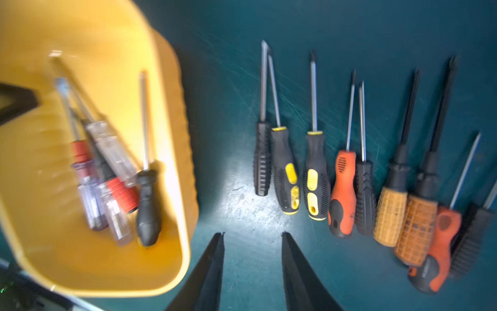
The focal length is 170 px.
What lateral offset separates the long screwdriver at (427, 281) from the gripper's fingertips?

6.9in right.

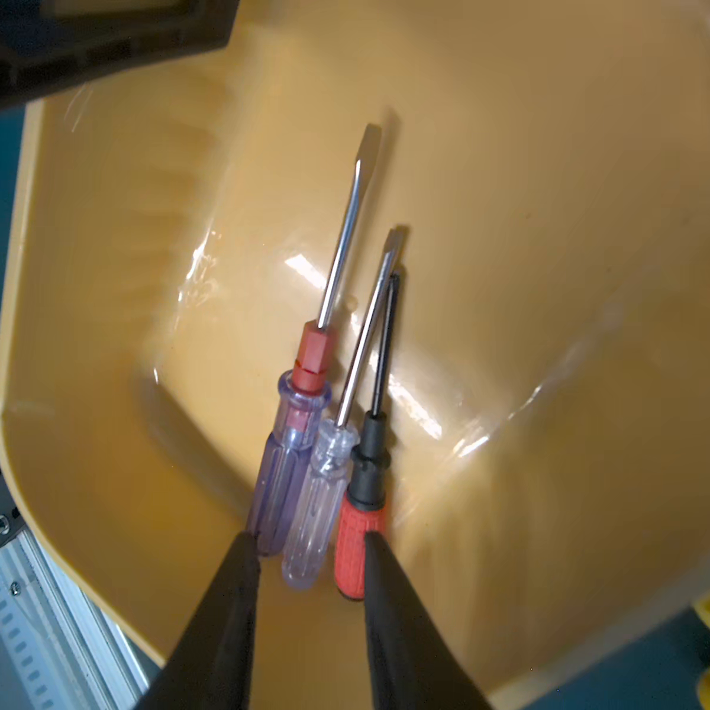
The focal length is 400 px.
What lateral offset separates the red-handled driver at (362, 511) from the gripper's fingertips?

0.9in right.

